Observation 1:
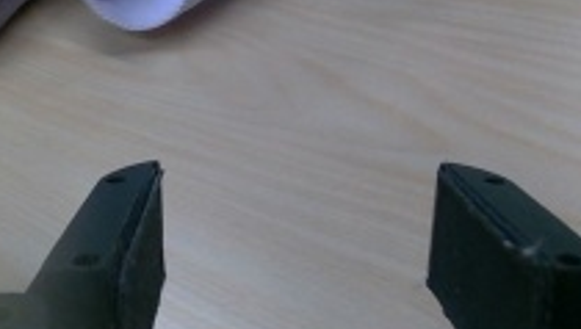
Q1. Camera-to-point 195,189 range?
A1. About 20.2 centimetres from the camera.

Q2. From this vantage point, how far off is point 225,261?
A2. 18.2 centimetres from the camera.

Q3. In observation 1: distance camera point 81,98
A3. Approximately 23.9 centimetres.

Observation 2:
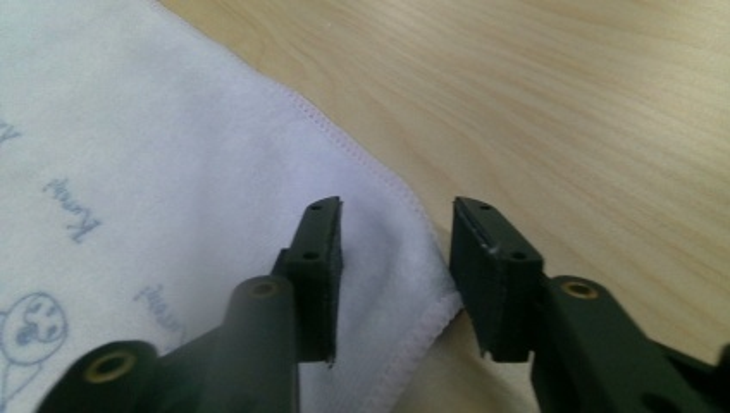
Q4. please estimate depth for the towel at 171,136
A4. Around 12.1 centimetres.

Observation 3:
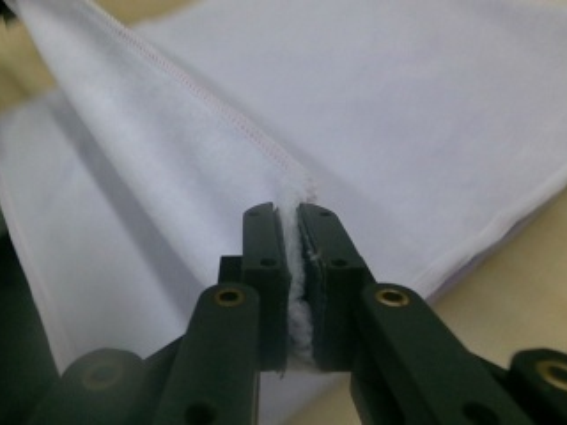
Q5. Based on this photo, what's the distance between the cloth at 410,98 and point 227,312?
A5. approx 22.1 centimetres

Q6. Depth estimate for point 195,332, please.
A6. Approximately 6.0 centimetres.

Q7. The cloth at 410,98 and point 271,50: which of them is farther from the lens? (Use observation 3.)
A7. I'd go with point 271,50.

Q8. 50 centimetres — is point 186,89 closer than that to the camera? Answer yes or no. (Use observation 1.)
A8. yes

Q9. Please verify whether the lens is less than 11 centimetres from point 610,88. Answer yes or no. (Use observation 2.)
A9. no

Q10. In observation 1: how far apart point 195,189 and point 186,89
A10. Looks like 5.0 centimetres.

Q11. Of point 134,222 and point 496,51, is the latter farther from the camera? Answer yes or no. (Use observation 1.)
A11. yes

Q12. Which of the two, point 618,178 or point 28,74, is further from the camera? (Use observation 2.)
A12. It's point 28,74.

